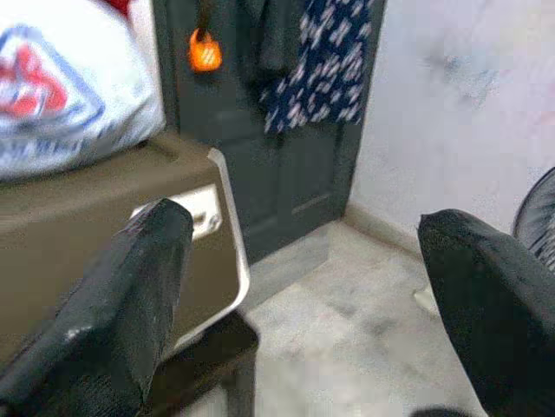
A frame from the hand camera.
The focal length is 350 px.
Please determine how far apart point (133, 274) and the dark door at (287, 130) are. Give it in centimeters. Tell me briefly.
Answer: About 116.1 centimetres, straight-line.
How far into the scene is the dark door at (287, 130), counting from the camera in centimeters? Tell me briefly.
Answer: About 119.3 centimetres.
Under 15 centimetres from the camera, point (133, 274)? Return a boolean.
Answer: true
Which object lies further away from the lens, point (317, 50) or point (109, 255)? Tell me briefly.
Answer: Looks like point (317, 50).
